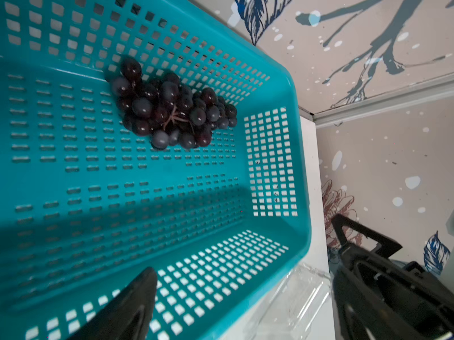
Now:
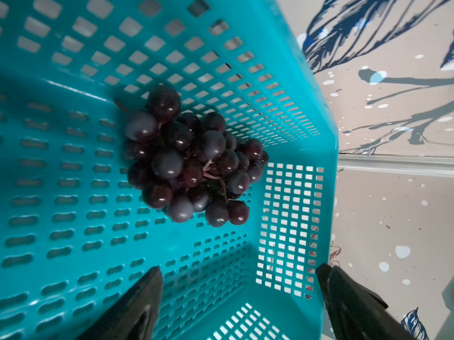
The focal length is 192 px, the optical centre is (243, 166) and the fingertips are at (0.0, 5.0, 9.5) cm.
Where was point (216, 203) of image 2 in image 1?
[185, 133]
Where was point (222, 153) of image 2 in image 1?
[177, 95]
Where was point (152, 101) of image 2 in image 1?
[122, 69]
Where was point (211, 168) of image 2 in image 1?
[178, 113]
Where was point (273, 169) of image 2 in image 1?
[248, 122]
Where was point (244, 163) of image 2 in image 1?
[200, 104]
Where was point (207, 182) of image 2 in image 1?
[179, 124]
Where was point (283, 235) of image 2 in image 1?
[266, 171]
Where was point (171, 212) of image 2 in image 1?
[153, 139]
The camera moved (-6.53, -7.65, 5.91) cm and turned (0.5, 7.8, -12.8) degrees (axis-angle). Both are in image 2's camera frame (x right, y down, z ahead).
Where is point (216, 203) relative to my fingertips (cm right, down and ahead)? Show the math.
Match in image 1: (185, 133)
Lens distortion: small
With the camera's turn undone = (185, 133) rotated by (-0.5, -7.8, 12.8) degrees = (165, 118)
Disparity in y = 118 - 203 = -85 px
Pixels from centre = 118 - 166 = -48 px
Depth = (focal length * move down - pixels from centre * move ahead) / disparity = (192 * (-7.65) - (-48) * 5.91) / (-85) = (-1468.8 - (-283.68)) / (-85) = -1185.12 / (-85) = 13.9 cm
Right of the camera = (x - centre x) * depth / focal length = (216 - 243) * 13.9 / 192 = -2.0 cm
Down from the camera = (y - centre y) * depth / focal length = (203 - 166) * 13.9 / 192 = 2.7 cm
From the fingertips = (right, down, depth) - fingertips = (-2.0, 2.7, 13.9) - (0.0, 5.0, 9.5) = (-2.0, -2.3, 4.4) cm
Is that point where the fingertips would close? no
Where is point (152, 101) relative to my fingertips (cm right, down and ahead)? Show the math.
Match in image 1: (122, 69)
Lens distortion: small, but non-square pixels can throw off triangulation
Depth by eye: about 10.8 cm
Right of the camera: about -5.1 cm
Down from the camera: about -3.4 cm
From the fingertips = (right, down, depth) - fingertips = (-5.1, -3.4, 10.8) - (0.0, 5.0, 9.5) = (-5.1, -8.4, 1.3) cm
Is that point where the fingertips would close? no
